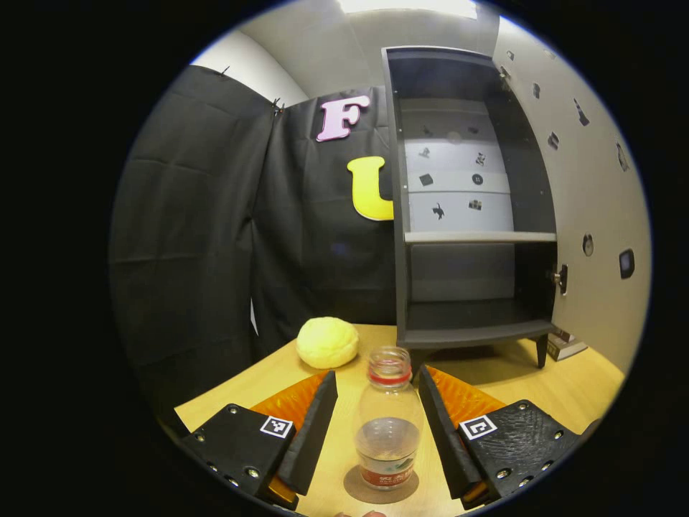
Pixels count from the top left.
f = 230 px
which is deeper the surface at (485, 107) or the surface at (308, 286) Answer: surface at (308, 286)
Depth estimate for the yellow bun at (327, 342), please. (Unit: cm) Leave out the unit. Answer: 55.8
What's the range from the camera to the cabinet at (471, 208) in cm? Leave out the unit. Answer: 61.2
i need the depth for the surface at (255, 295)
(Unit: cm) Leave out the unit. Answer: 116.4
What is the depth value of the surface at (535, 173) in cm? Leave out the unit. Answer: 36.2
